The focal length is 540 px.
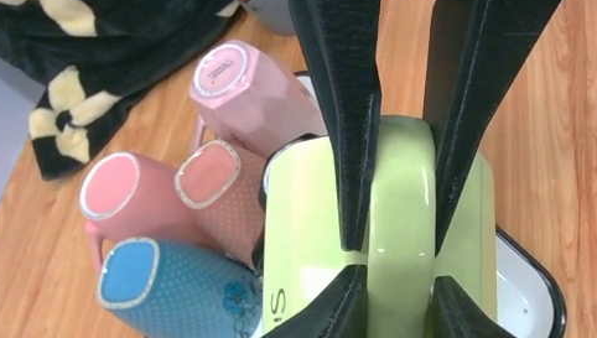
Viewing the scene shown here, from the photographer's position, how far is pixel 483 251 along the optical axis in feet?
0.52

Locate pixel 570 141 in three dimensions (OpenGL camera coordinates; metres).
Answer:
(0.204, 0.022, -0.377)

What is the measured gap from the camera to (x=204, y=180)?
1.269ft

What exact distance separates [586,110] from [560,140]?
1.26 inches

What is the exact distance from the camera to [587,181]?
0.36 m

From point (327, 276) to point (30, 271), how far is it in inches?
20.92

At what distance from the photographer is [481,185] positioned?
6.66 inches

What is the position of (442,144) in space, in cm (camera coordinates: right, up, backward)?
(3.3, 0.6, -12.1)

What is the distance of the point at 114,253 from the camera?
1.285ft

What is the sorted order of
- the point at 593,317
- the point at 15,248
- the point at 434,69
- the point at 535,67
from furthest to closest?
the point at 15,248
the point at 535,67
the point at 593,317
the point at 434,69

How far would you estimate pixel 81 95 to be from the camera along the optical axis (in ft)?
2.21

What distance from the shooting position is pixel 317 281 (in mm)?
159

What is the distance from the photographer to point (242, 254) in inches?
16.40

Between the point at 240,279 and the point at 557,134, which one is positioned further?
the point at 240,279

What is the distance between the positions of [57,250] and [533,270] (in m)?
0.48

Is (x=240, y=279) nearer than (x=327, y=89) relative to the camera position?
No

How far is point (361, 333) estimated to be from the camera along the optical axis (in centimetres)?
12.0

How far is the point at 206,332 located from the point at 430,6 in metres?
0.35

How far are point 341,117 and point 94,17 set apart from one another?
0.57m

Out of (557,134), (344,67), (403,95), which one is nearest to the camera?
(344,67)

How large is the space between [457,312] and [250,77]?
324 mm

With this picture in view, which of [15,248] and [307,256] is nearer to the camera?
[307,256]

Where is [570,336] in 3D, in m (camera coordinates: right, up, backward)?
(0.175, -0.108, -0.314)
